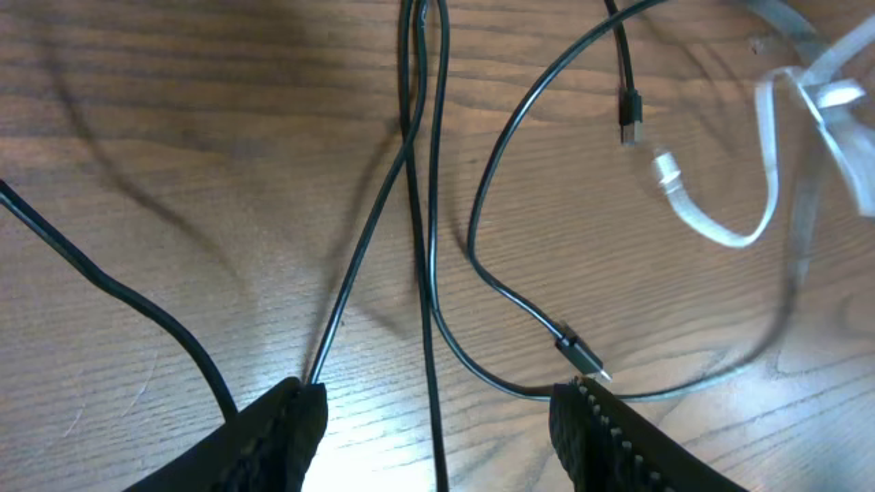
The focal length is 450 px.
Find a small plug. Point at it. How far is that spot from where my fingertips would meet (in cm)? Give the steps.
Where the fingertips would meet: at (436, 404), depth ~ 9.5 cm
Small plug: at (630, 100), depth ~ 29.5 cm
Ahead = object depth - fingertip depth = 29.5 - 9.5 = 20.0 cm
Right of the fingertips ~ 12.8 cm
Down from the fingertips ~ -13.2 cm
Straight-line distance = sqrt(ahead**2 + right**2 + down**2) = sqrt(20.0**2 + 12.8**2 + (-13.2)**2) = 27.2 cm
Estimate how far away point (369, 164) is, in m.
0.235
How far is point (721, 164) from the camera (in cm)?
33.3
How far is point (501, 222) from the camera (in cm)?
26.3
